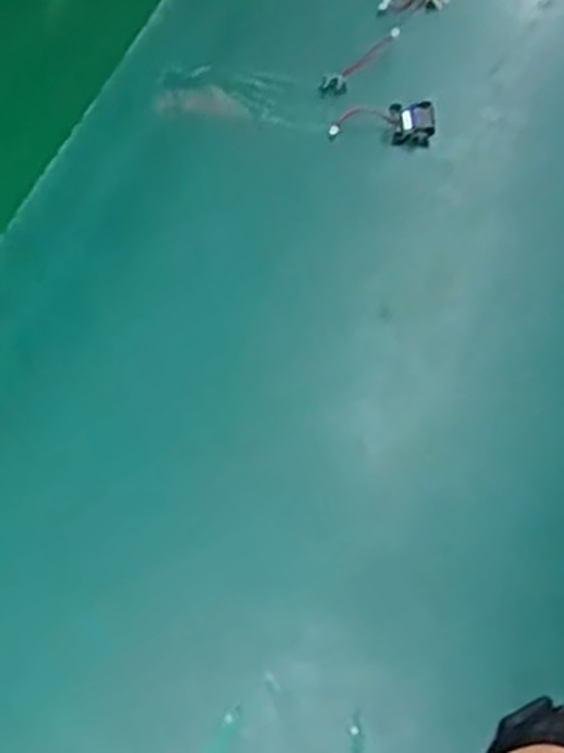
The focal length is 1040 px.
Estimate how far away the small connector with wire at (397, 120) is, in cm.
60.5
